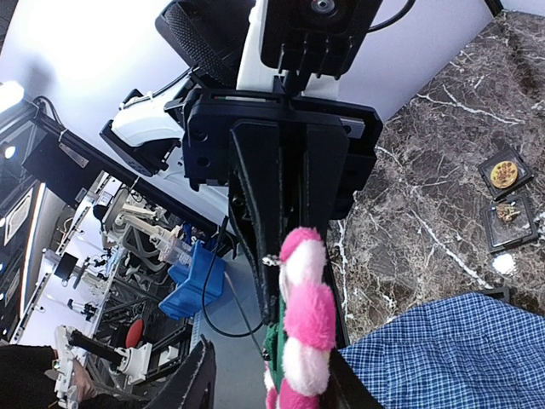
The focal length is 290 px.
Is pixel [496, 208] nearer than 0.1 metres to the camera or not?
No

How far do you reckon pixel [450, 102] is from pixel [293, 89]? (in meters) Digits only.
0.520

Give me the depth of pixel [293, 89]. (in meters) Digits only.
0.124

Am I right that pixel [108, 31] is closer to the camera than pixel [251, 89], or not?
No

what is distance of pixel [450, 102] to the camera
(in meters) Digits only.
0.473

